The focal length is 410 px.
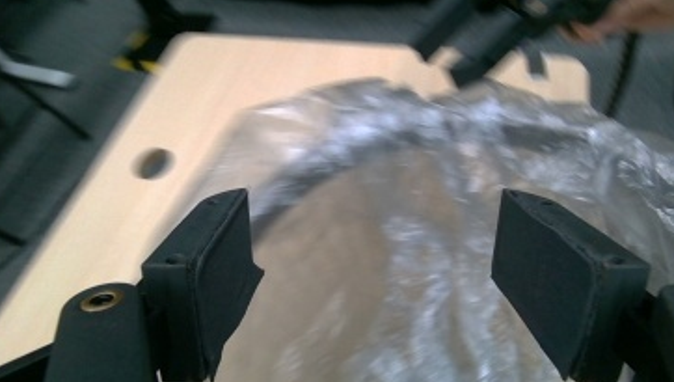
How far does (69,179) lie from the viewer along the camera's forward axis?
4.730ft

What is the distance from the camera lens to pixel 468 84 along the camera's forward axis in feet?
0.690

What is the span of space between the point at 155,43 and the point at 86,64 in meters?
0.357

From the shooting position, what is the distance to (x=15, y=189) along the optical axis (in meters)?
1.458

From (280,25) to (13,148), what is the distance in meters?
1.140

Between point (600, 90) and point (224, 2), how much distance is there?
1458 millimetres

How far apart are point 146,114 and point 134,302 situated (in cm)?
59.6

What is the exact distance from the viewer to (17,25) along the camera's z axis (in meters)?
2.057

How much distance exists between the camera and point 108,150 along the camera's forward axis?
56.4cm

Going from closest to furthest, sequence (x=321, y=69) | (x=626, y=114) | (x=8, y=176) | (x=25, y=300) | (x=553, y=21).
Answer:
(x=553, y=21) → (x=25, y=300) → (x=321, y=69) → (x=626, y=114) → (x=8, y=176)

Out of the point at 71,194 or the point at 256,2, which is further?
the point at 256,2

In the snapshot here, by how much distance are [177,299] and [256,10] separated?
1.840m

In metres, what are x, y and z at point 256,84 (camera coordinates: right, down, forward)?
(-0.116, -0.152, 0.583)

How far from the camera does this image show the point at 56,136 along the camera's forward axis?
156.6 cm

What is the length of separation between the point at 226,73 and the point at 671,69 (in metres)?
1.405

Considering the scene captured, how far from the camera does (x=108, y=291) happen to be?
67mm

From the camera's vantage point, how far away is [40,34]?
1.984 m

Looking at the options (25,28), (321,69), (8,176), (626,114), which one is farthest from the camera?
(25,28)

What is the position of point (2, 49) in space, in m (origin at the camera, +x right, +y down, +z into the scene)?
(-1.584, -0.671, 1.928)

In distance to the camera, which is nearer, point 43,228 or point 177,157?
point 177,157

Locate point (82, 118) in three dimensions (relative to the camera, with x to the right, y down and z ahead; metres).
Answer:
(-1.012, -0.289, 1.614)

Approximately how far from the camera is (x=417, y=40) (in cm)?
23.0
